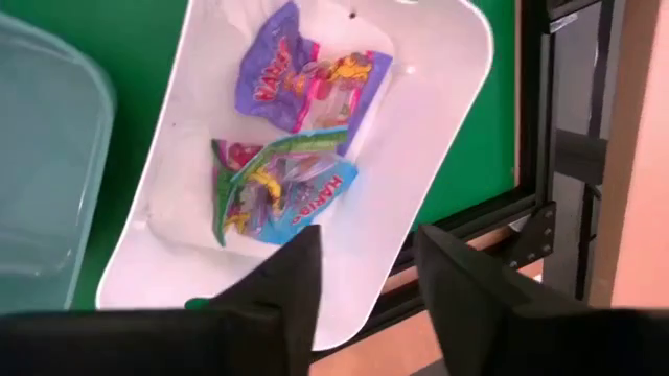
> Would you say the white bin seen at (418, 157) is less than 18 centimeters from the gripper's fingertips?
Yep.
